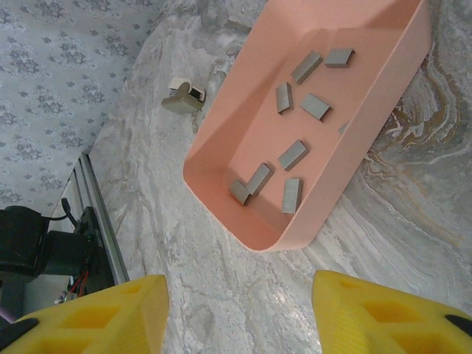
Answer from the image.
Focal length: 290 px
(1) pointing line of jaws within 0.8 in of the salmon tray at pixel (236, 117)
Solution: yep
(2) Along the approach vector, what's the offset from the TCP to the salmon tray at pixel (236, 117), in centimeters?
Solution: 19.1 cm
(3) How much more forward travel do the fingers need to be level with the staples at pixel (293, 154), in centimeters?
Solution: 13.6 cm
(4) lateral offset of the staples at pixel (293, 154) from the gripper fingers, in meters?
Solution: right: 0.042 m
